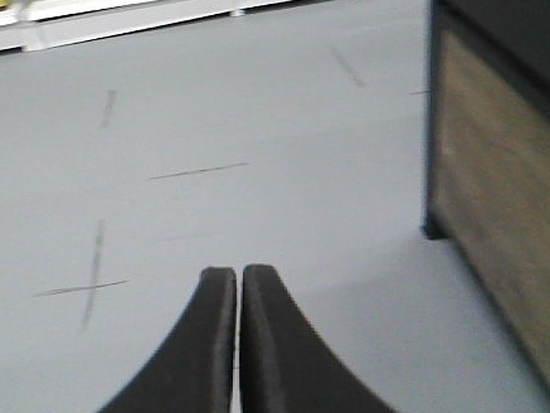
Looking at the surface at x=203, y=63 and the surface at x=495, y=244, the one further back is the surface at x=203, y=63.
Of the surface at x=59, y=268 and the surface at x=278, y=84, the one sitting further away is the surface at x=278, y=84.
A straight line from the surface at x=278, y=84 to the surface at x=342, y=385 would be 2.15 m long.
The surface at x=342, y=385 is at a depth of 0.08 m.
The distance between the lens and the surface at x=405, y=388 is 1.19 m.
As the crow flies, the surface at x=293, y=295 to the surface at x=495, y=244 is 0.45 m.
